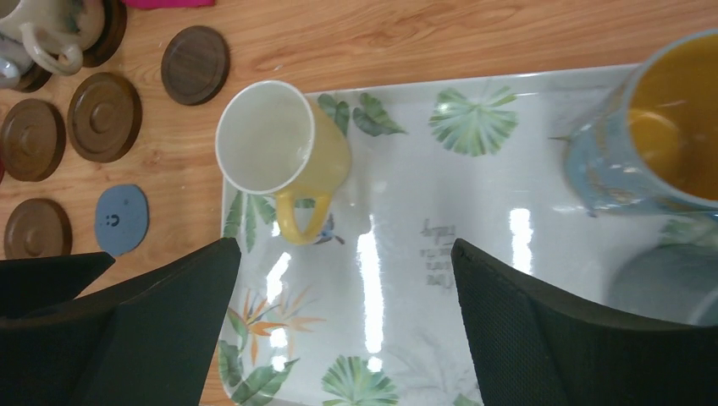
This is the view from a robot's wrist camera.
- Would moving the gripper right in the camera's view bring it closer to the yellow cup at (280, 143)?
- No
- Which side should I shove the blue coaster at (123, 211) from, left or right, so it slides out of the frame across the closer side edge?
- Right
